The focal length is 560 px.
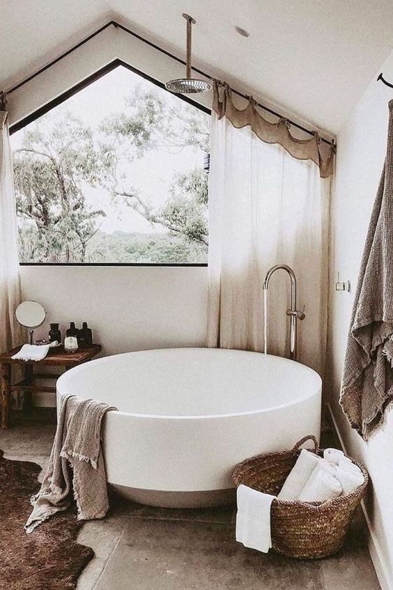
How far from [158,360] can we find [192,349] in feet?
0.78

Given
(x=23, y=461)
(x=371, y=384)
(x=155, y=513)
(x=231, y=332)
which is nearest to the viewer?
(x=371, y=384)

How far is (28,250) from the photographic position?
3982 millimetres

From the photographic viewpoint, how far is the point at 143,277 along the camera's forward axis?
12.5ft

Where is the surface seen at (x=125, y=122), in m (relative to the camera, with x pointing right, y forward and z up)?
(-0.50, 3.87, 1.20)

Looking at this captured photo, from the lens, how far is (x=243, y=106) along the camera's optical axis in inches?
142

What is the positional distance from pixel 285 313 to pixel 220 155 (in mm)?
1102

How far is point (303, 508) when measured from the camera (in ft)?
6.87

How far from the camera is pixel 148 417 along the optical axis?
7.82 feet

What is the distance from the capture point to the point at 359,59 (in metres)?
2.16

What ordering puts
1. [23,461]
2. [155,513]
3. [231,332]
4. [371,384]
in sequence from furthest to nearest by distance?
[231,332] → [23,461] → [155,513] → [371,384]

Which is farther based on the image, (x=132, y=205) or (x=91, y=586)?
(x=132, y=205)

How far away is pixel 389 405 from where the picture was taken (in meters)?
1.75

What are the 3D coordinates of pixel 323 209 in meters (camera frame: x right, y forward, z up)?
(0.81, 3.55, 0.55)

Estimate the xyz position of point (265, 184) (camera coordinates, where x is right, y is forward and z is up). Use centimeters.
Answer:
(45, 358, 71)

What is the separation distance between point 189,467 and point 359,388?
89cm

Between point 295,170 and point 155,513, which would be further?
point 295,170

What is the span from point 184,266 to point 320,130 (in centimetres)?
124

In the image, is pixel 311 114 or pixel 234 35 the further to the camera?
pixel 311 114

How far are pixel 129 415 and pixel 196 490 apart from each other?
43cm

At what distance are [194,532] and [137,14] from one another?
9.60 ft

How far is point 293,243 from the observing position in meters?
3.59

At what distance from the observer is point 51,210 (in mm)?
3953
